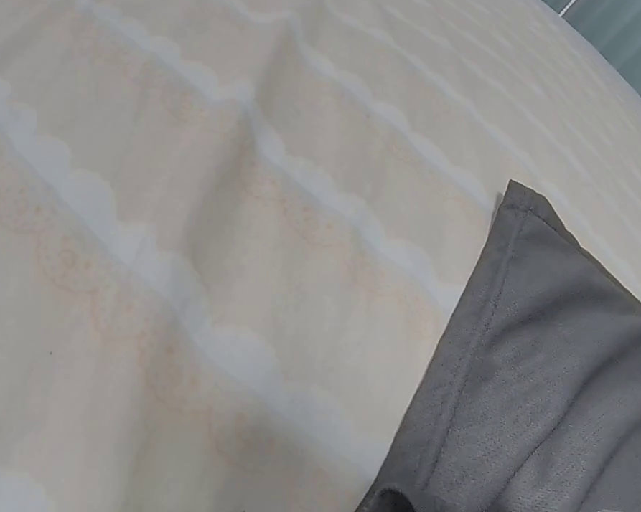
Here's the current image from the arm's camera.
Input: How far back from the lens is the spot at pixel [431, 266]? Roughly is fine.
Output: Approx. 6 in.
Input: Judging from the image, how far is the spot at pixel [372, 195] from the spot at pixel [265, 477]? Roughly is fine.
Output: Approx. 5 in.
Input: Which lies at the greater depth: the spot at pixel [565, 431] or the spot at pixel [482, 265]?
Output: The spot at pixel [482, 265].
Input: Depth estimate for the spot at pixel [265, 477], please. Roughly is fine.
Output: Approx. 4 in.
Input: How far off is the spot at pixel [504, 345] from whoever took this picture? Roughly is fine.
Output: Approx. 6 in.
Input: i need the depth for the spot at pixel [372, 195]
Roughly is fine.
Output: Approx. 7 in.
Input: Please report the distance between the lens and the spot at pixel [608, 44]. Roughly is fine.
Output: Approx. 42 in.
